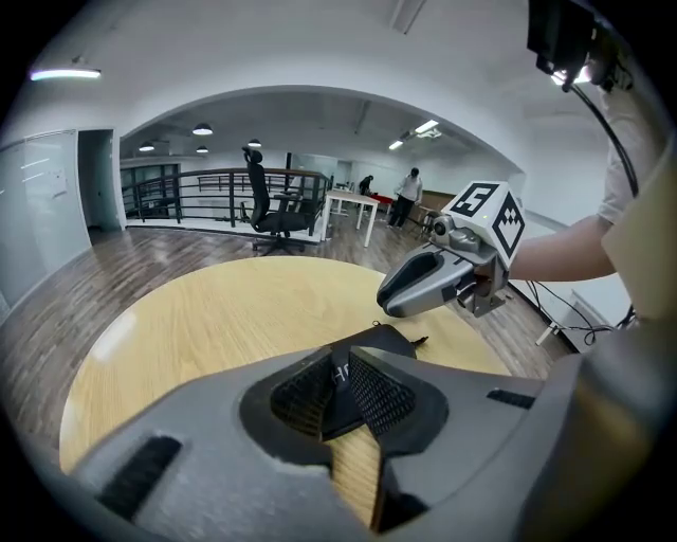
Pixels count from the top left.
The point at (258, 320) has a depth from the camera of 19 cm.
The picture puts the point at (288, 233) at a depth of 175 cm.
Between the point at (305, 250) and the point at (288, 233), the distance is 40 cm.
